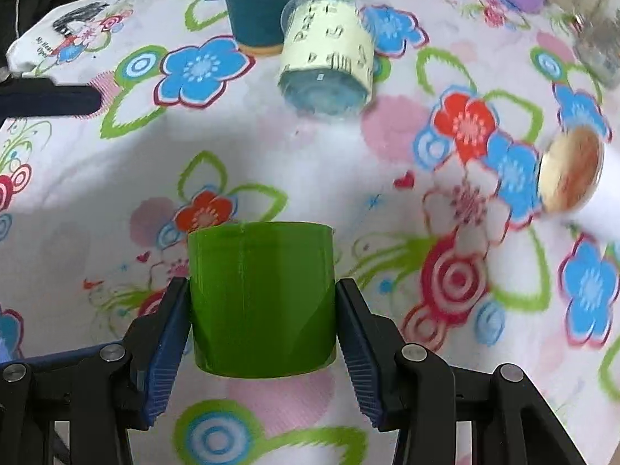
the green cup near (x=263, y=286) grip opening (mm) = 45
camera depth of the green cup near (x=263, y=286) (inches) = 4
